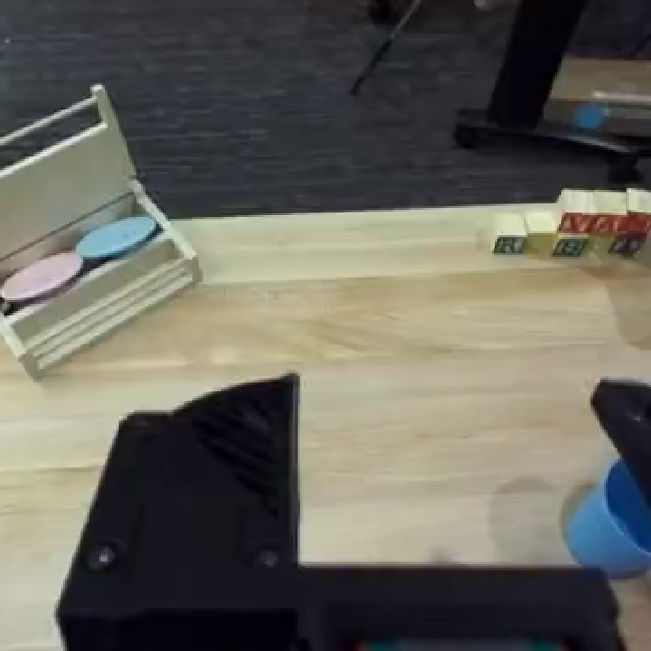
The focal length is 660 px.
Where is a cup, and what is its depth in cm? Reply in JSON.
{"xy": [615, 534], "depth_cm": 43.3}
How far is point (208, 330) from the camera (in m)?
0.633
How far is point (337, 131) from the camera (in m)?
2.091
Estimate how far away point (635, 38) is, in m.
2.369
